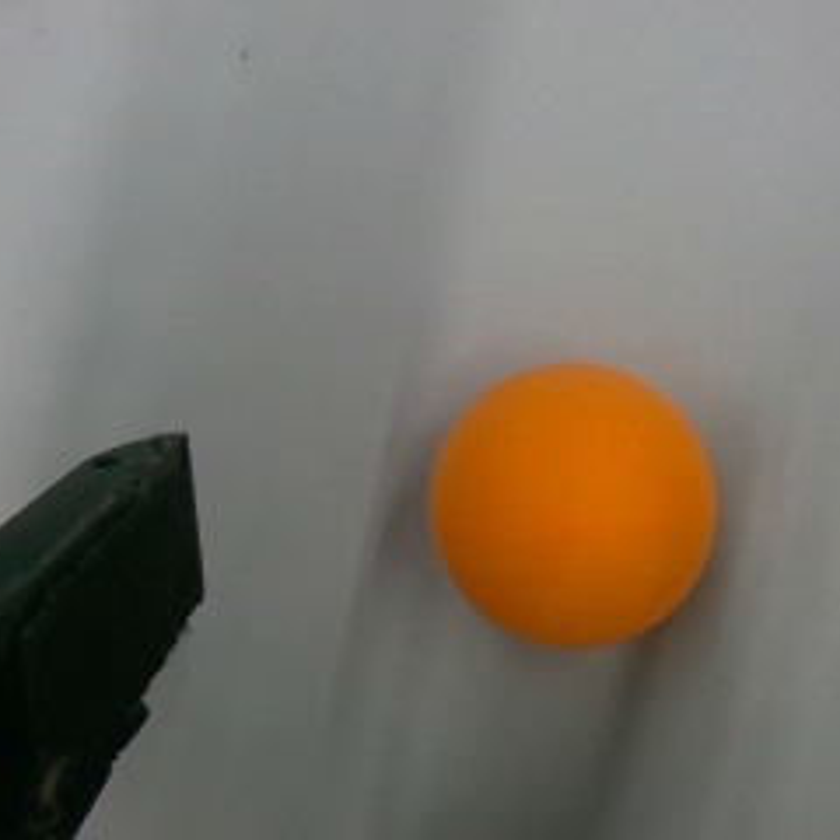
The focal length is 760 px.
Give me the width of the orange ball, please. Answer: 3.9cm
